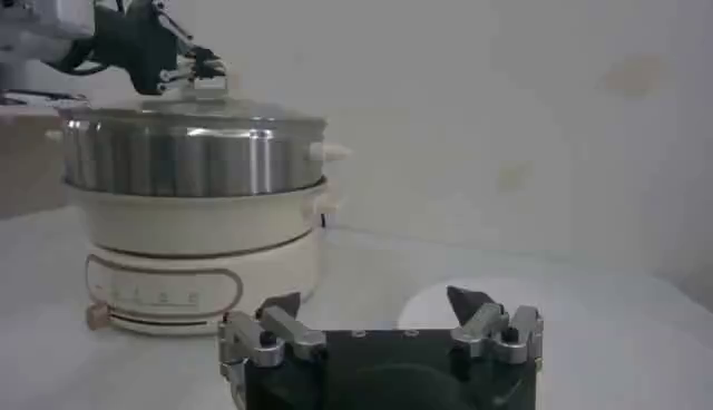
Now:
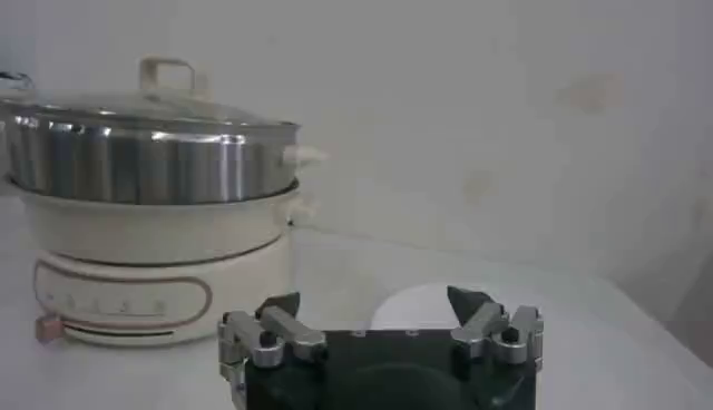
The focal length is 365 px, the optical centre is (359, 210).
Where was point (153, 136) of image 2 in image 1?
[188, 132]
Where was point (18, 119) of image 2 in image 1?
[71, 124]
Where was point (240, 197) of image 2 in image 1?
[268, 190]
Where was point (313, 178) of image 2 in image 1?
[342, 176]
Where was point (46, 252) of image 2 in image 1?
[94, 245]
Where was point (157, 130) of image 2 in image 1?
[192, 127]
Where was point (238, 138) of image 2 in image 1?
[267, 133]
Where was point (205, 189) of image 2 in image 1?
[236, 182]
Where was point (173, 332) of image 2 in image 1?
[206, 322]
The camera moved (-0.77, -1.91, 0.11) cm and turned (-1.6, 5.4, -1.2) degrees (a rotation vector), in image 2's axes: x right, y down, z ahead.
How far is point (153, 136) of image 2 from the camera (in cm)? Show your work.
Match in image 1: (188, 132)
Lens distortion: small
Corrected for the turn = (188, 132) rotated by (1.6, -5.4, 1.2) degrees = (145, 113)
Shift in y = 113 − 136 = -23 px
Pixels from centre = 113 − 210 = -97 px
Depth = (focal length × move down − pixels from centre × move ahead) / shift = (365 × (-1.91) − (-97) × 0.11) / (-23) = (-697.15 − (-10.67)) / (-23) = -686.48 / (-23) = 29.8 cm
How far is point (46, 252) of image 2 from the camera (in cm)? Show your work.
Match in image 1: (94, 245)
Lens distortion: small
Corrected for the turn = (94, 245) rotated by (1.6, -5.4, 1.2) degrees = (37, 231)
Shift in y = 231 − 252 = -21 px
Pixels from centre = 231 − 210 = 21 px
Depth = (focal length × move down − pixels from centre × move ahead) / shift = (365 × (-1.91) − 21 × 0.11) / (-21) = (-697.15 − 2.31) / (-21) = -699.46 / (-21) = 33.3 cm
